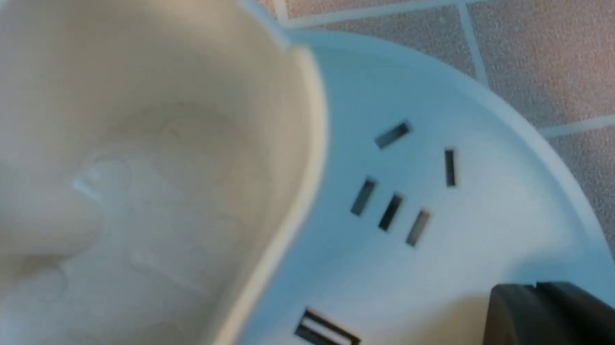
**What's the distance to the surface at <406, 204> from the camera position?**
Looks like 12.0 centimeters.

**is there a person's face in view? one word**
No

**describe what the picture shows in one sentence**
A close-up of a pale, hollow container at the left over a light-blue rounded surface with small dark slots, with tiles behind it and a dark object at the bottom right.

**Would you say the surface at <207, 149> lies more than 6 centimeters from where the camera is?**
yes

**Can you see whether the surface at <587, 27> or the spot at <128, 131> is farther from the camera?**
The more distant is the surface at <587, 27>.

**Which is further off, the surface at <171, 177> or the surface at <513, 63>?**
The surface at <513, 63> is the more distant one.

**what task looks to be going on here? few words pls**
Possibly handling a pale container

